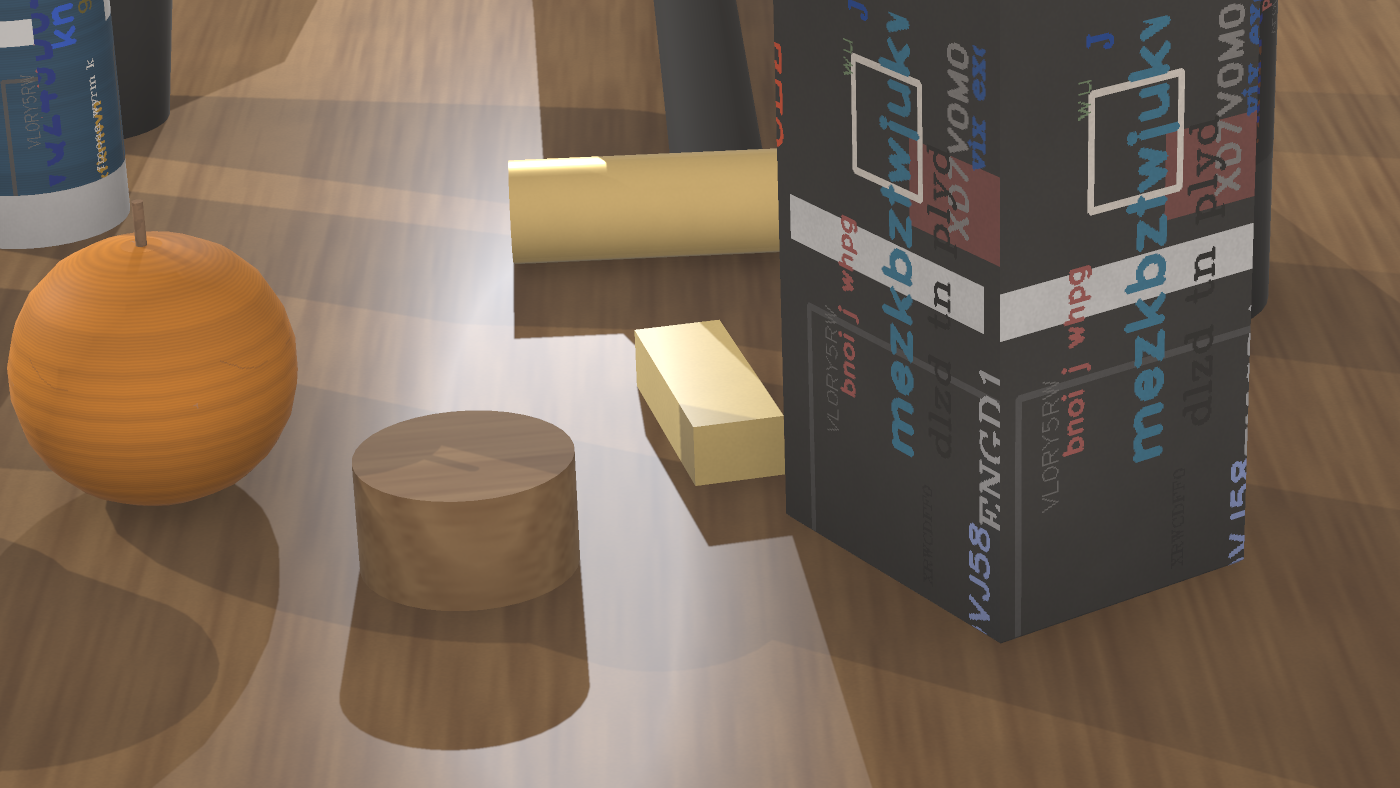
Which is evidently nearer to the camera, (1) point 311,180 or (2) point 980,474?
(2) point 980,474

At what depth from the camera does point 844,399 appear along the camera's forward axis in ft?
2.483

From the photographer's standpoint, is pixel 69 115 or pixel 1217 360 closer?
pixel 1217 360

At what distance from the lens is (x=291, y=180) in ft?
3.284

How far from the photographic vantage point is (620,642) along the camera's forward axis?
0.736m

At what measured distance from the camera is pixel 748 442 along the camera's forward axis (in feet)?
2.639

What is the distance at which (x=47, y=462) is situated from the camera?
793 mm

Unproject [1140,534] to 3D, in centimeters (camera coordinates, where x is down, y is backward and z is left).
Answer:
(2.9, -74.1, -9.1)

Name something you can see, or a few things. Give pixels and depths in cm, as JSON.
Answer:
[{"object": "cylinder", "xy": [466, 510], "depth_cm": 74.3}]

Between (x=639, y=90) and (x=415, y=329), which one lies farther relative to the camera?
(x=639, y=90)

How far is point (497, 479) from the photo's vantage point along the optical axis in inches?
29.59

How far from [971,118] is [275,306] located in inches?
7.14

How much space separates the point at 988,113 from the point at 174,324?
0.630 ft

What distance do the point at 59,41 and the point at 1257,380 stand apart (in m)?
0.324

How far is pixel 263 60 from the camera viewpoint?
110.2 centimetres

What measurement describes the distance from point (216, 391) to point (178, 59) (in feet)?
1.147

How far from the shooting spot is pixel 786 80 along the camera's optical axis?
2.447 ft

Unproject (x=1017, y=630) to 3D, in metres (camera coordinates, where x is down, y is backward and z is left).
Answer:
(0.048, -0.731, -0.064)
